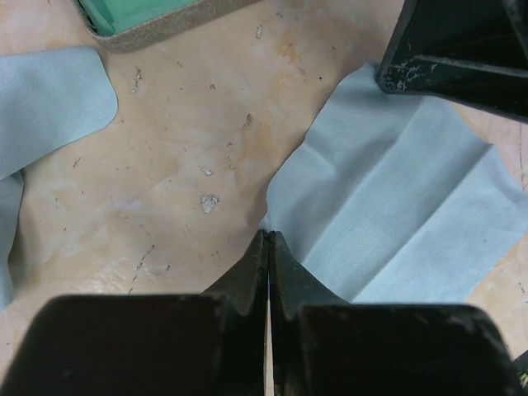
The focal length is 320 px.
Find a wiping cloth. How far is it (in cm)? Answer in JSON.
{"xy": [397, 206], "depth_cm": 16.3}
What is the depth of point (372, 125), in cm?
15.8
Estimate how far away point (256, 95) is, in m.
0.154
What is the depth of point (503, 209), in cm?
17.1
